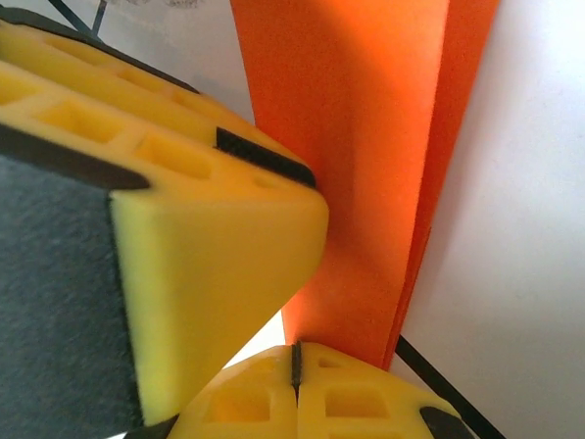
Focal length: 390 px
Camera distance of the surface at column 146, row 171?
1.7 in.
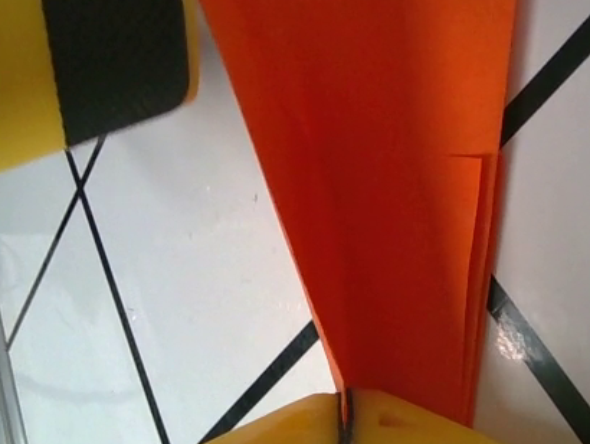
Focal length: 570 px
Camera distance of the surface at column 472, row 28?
3.2 in.
